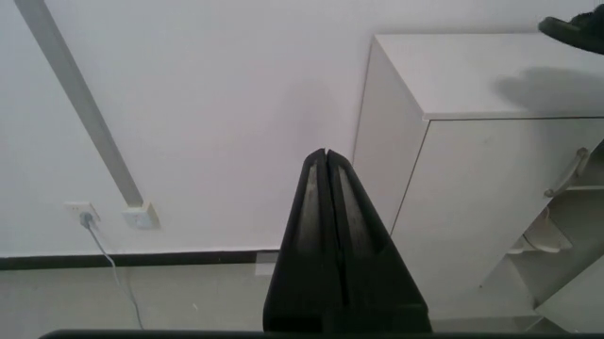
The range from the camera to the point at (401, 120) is 46 cm.
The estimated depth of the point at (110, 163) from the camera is 75 cm.
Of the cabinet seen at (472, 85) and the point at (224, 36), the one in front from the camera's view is the cabinet seen at (472, 85).
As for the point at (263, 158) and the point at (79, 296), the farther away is the point at (79, 296).
